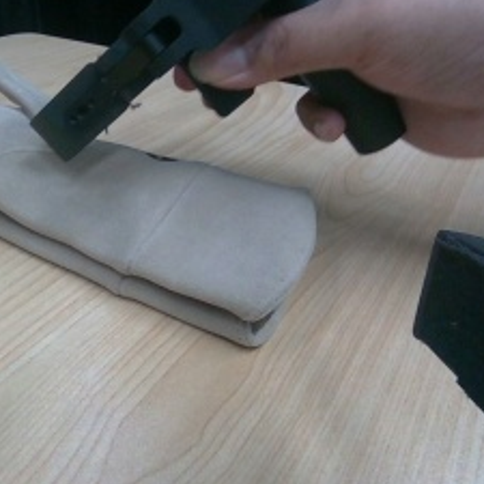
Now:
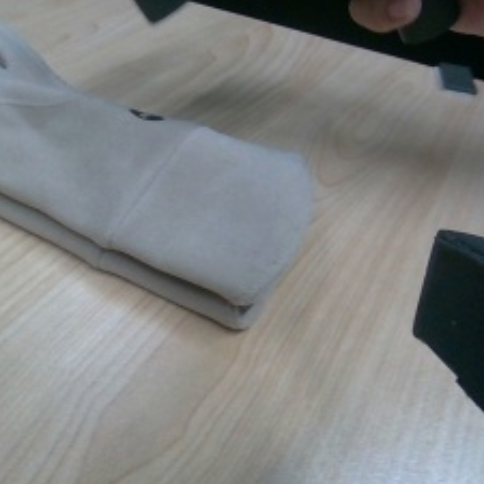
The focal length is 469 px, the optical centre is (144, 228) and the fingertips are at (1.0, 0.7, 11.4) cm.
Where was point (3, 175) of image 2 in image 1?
[32, 212]
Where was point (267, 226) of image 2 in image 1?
[274, 249]
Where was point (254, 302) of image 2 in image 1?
[265, 319]
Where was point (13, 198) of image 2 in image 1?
[41, 234]
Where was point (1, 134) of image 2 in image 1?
[30, 177]
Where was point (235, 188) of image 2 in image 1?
[243, 217]
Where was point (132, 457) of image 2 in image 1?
[150, 461]
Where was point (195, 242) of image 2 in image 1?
[207, 264]
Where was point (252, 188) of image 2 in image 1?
[259, 216]
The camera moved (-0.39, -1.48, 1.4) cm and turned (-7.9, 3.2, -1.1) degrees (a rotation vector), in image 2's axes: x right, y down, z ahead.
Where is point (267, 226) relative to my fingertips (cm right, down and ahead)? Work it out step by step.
Match in image 1: (274, 249)
Lens distortion: small
With the camera's turn undone = (274, 249) rotated by (7.9, -3.2, 1.1) degrees = (247, 187)
Disparity in y = 187 − 226 = -39 px
Pixels from centre = 187 − 228 = -41 px
Depth = (focal length × move down − pixels from centre × move ahead) ÷ disparity = (469 × (-1.48) − (-41) × 1.4) ÷ (-39) = (-694.12 − (-57.4)) ÷ (-39) = -636.72 ÷ (-39) = 16.3 cm
Right of the camera = (x − centre x) × depth ÷ focal length = (267 − 144) × 16.3 ÷ 469 = 4.3 cm
Down from the camera = (y − centre y) × depth ÷ focal length = (226 − 228) × 16.3 ÷ 469 = -0.1 cm
From the fingertips = (right, down, depth) − fingertips = (4.3, -0.1, 16.3) − (1.0, 0.7, 11.4) = (3.3, -0.8, 4.9) cm
Between the fingers? no
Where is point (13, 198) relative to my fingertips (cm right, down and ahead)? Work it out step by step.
Match in image 1: (41, 234)
Lens distortion: small
With the camera's turn undone = (41, 234) rotated by (7.9, -3.2, 1.1) degrees = (13, 166)
Disparity in y = 166 − 198 = -32 px
Pixels from centre = 166 − 228 = -62 px
Depth = (focal length × move down − pixels from centre × move ahead) ÷ disparity = (469 × (-1.48) − (-62) × 1.4) ÷ (-32) = (-694.12 − (-86.8)) ÷ (-32) = -607.32 ÷ (-32) = 19.0 cm
Right of the camera = (x − centre x) × depth ÷ focal length = (13 − 144) × 19.0 ÷ 469 = -5.3 cm
Down from the camera = (y − centre y) × depth ÷ focal length = (198 − 228) × 19.0 ÷ 469 = -1.2 cm
From the fingertips = (right, down, depth) − fingertips = (-5.3, -1.2, 19.0) − (1.0, 0.7, 11.4) = (-6.3, -1.9, 7.6) cm
Between the fingers? no
